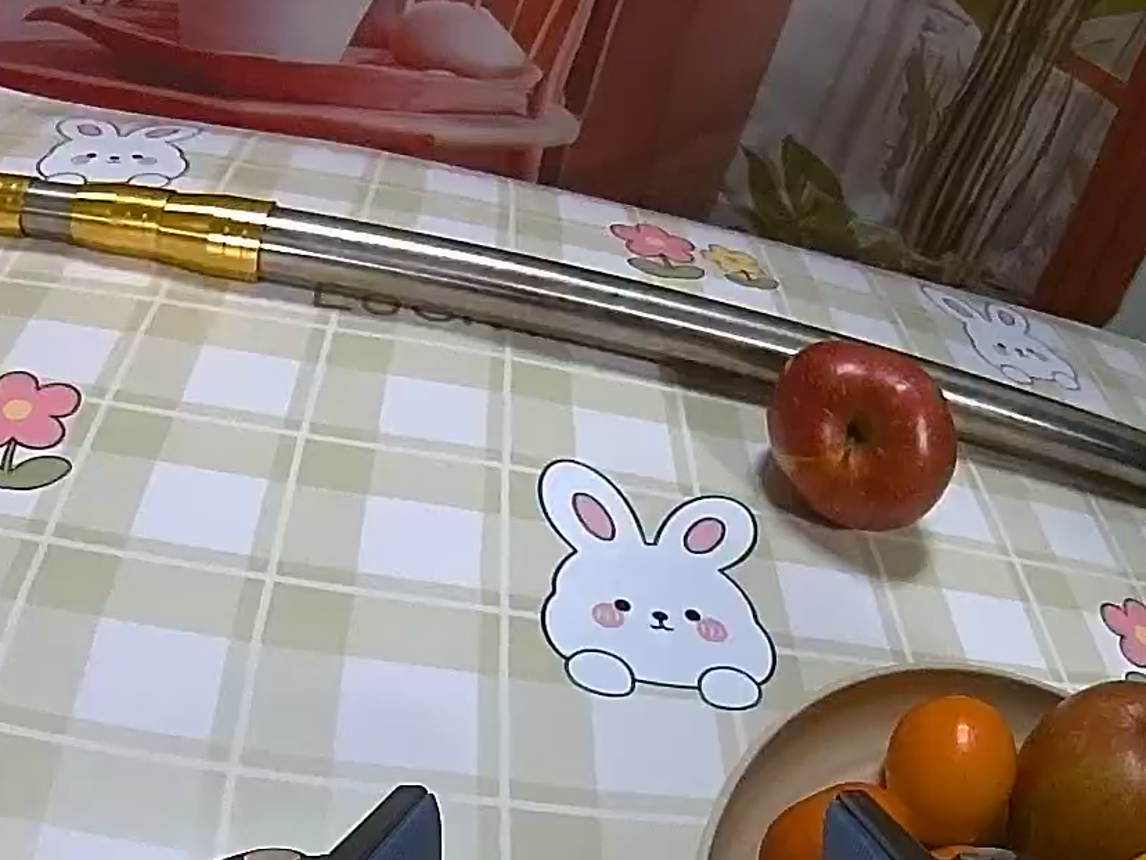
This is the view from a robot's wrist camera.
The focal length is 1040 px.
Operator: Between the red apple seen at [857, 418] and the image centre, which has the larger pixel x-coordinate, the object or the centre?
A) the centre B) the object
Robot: B
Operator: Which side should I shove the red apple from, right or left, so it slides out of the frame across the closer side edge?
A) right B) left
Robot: B
